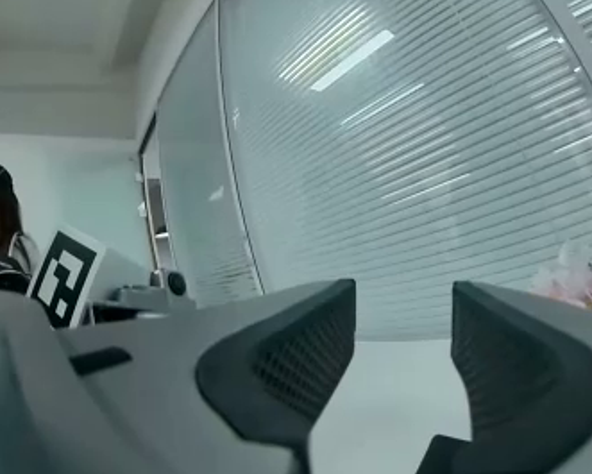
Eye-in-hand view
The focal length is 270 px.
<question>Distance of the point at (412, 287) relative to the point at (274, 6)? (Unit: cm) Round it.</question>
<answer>about 97 cm</answer>
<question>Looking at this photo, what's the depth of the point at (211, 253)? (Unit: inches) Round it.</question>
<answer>about 51 in</answer>
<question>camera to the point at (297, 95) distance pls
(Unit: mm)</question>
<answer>about 709 mm</answer>
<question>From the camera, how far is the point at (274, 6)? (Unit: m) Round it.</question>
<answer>about 0.75 m</answer>
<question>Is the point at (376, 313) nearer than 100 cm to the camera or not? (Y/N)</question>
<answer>Y</answer>
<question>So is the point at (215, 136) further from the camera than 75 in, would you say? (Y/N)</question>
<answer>N</answer>
